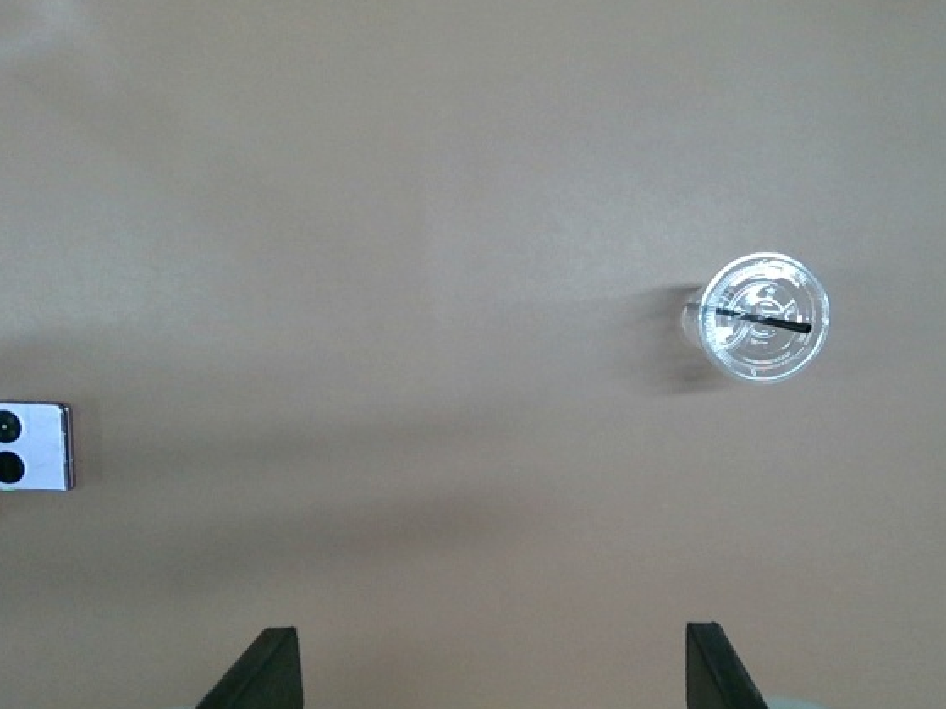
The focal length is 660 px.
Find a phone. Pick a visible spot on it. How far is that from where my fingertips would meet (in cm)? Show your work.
Where the fingertips would meet: at (494, 635), depth ≈ 16.4 cm
Phone: at (29, 447), depth ≈ 61.7 cm
Ahead = object depth - fingertip depth = 61.7 - 16.4 = 45.3 cm
Right of the fingertips ≈ -47.2 cm
Down from the fingertips ≈ -1.2 cm
Distance = √(ahead² + right² + down²) = √(45.3² + (-47.2)² + (-1.2)²) = 65.4 cm
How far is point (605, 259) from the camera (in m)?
0.619
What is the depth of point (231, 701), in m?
0.116
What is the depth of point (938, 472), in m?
0.644
